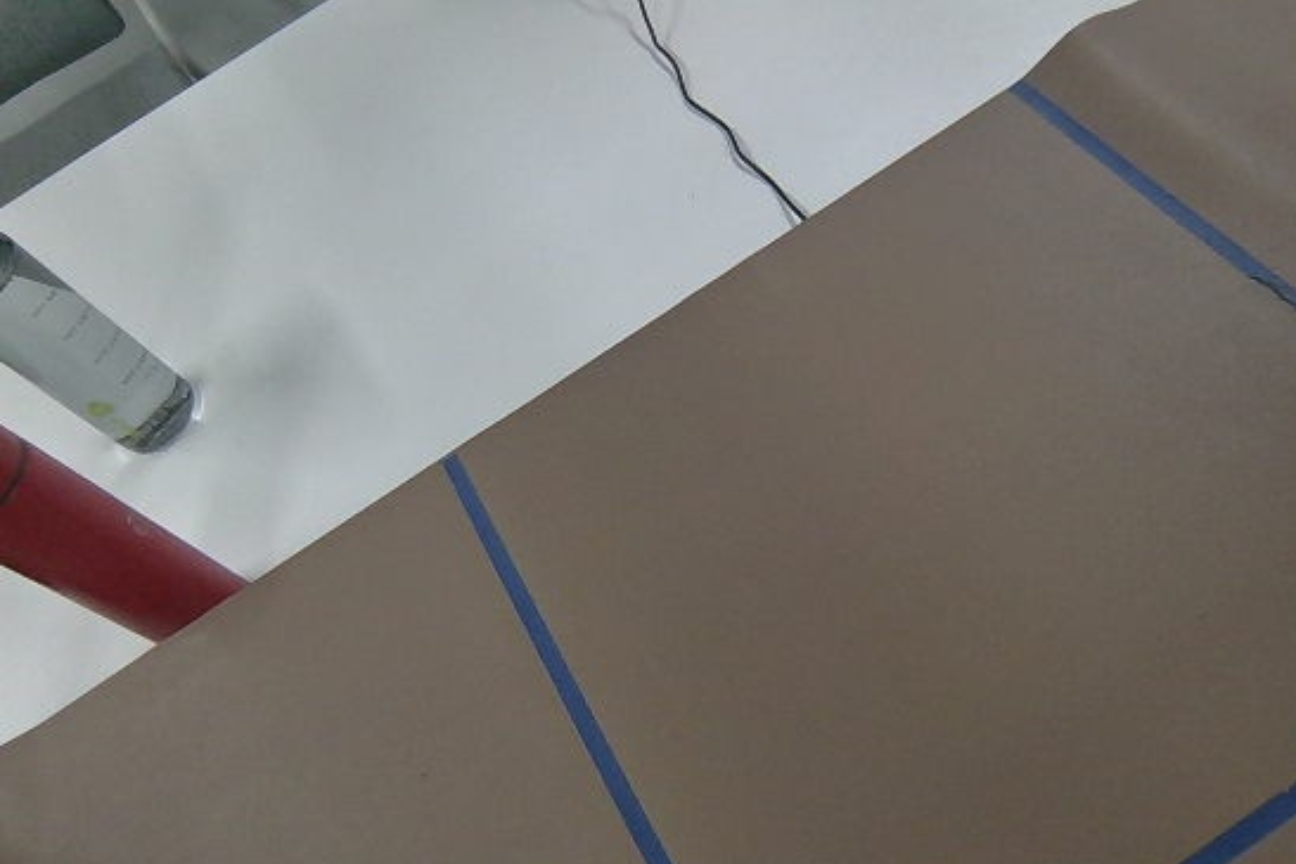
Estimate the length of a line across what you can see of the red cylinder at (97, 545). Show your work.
True span ~ 5.9 cm
Edge pixels: (66, 595), (123, 505)
Span in the image = sqrt((123 - 66)**2 + (595 - 505)**2) = 107 px
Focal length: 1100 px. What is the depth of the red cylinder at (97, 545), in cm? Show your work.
Depth = focal length * true span / span in the image = 1100 * 5.9 / 107 = 60.7 cm
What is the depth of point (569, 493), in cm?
60.1
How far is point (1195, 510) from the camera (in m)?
0.503
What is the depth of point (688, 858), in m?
0.491
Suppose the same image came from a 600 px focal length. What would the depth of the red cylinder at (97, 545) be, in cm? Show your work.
Depth = focal length * true span / span in the image = 600 * 5.9 / 107 = 33.1 cm
